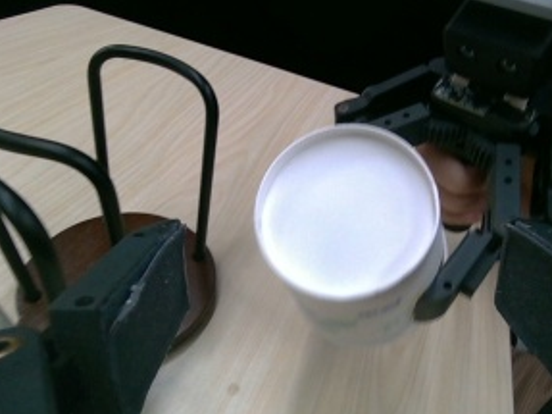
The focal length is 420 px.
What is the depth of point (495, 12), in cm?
17.9
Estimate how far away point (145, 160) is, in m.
0.341
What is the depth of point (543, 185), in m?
0.175
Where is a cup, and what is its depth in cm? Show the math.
Location: (351, 239)
Edge pixels: (285, 284), (432, 175)
Size in pixels = √((432 − 285)² + (284 − 175)²) = 183 px
Actual size ≈ 5.1 cm
Depth = focal length × actual size ÷ size in pixels = 420 × 5.1 ÷ 183 = 11.7 cm
